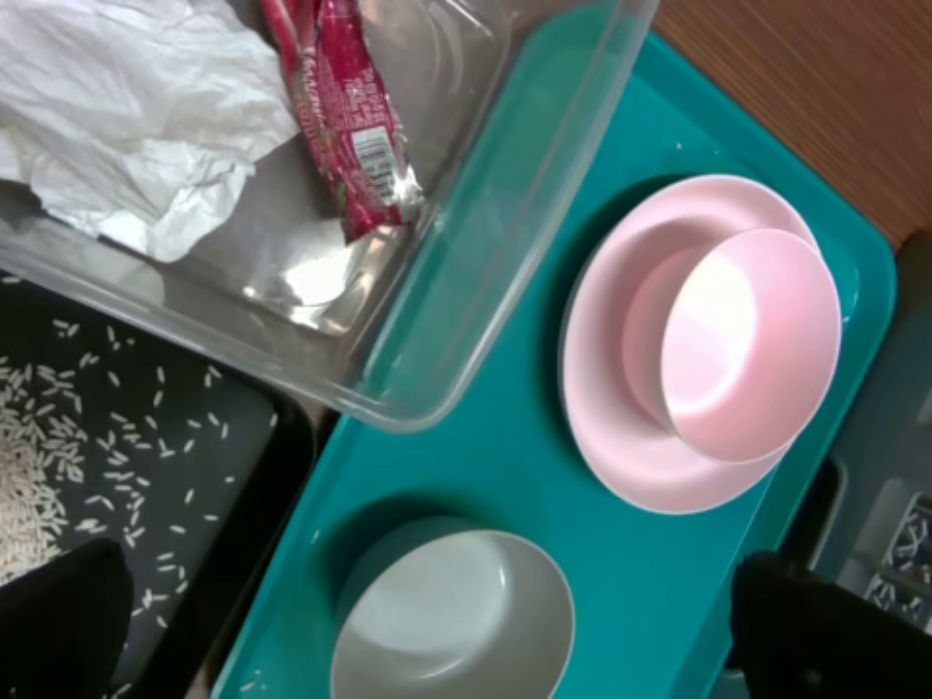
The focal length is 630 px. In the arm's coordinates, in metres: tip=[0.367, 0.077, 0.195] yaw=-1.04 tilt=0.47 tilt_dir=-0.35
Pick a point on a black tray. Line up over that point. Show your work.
Black tray: at (245, 468)
Going straight down, the gripper lands at: (269, 358)
Error right in the image: about -0.012 m
Error up in the image: about -0.048 m
Image right, in the arm's axes = (cos(yaw), sin(yaw)) = (cos(-1.04), sin(-1.04)) = (0.506, -0.862)
Image up, in the arm's axes = (-sin(yaw), cos(yaw)) = (0.862, 0.506)
Move = error right * image right + error up * image up = -0.012 * (0.506, -0.862) + (-0.048) * (0.862, 0.506) = (-0.047, -0.014) m
Goal = tip + move = (0.367, 0.077) + (-0.047, -0.014) = (0.320, 0.063) m
Distance to move = sqrt((-0.047)^2 + (-0.014)^2) = 0.049 m
Lined up before moving (within 0.02 m)? 0.049 >= 0.02, so no
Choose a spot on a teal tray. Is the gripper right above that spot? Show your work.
Teal tray: at (492, 468)
Going straight down, the gripper lands at: (269, 358)
Error right in the image: about 0.111 m
Error up in the image: about -0.064 m
Image right, in the arm's axes = (cos(yaw), sin(yaw)) = (cos(-1.04), sin(-1.04)) = (0.506, -0.862)
Image up, in the arm's axes = (-sin(yaw), cos(yaw)) = (0.862, 0.506)
Move = error right * image right + error up * image up = 0.111 * (0.506, -0.862) + (-0.064) * (0.862, 0.506) = (0.001, -0.128) m
Goal = tip + move = (0.367, 0.077) + (0.001, -0.128) = (0.368, -0.051) m
Distance to move = sqrt(0.001^2 + (-0.128)^2) = 0.128 m
Lined up (within 0.02 m)? 0.128 >= 0.02, so no
